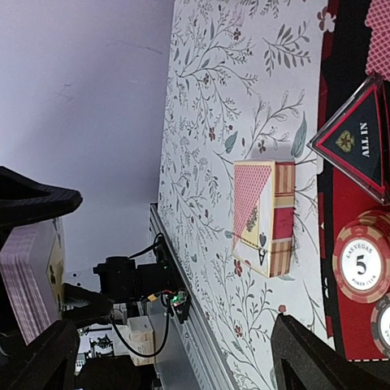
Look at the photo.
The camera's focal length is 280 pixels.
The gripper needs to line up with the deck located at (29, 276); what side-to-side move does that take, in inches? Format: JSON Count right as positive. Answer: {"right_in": -2.0}
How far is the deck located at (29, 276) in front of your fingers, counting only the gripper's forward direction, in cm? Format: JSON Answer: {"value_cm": 0.6}
